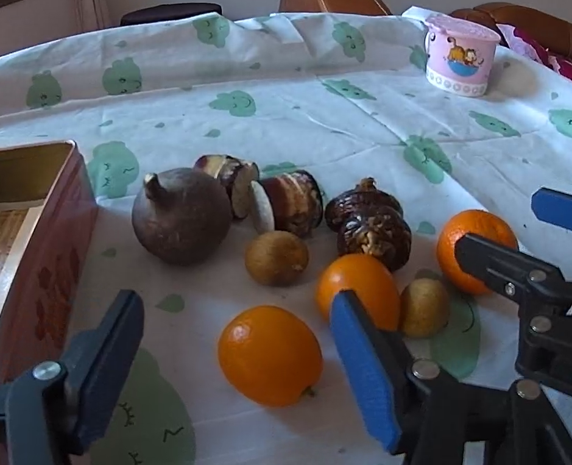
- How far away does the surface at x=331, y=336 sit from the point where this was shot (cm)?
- roughly 15.8 centimeters
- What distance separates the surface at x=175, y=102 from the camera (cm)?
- roughly 33.4 centimeters
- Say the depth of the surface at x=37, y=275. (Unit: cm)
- roughly 12.5 centimeters
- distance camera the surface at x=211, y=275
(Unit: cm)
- roughly 18.0 centimeters
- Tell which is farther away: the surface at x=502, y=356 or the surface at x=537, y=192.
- the surface at x=537, y=192
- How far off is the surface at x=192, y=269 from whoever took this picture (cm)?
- roughly 18.3 centimeters
